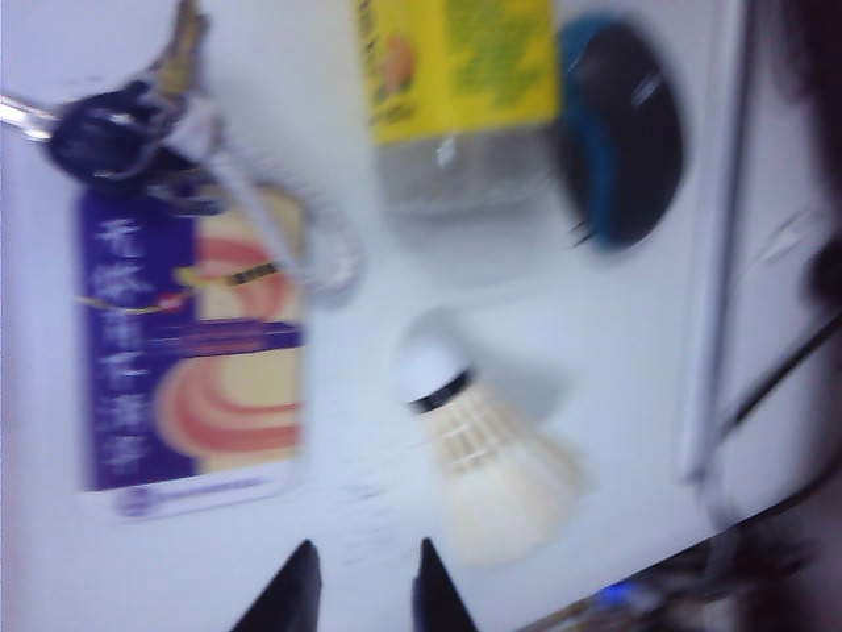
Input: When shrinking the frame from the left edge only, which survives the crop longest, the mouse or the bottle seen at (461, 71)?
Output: The mouse
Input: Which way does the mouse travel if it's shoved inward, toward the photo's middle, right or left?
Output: Left
